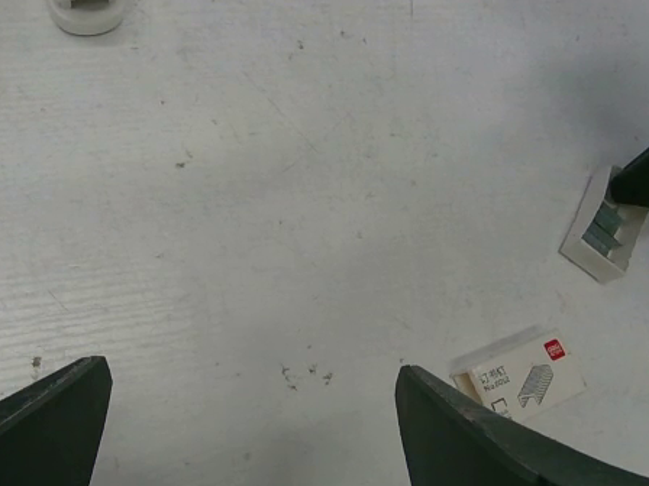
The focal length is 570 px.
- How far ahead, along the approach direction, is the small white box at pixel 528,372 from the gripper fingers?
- approximately 5.5cm
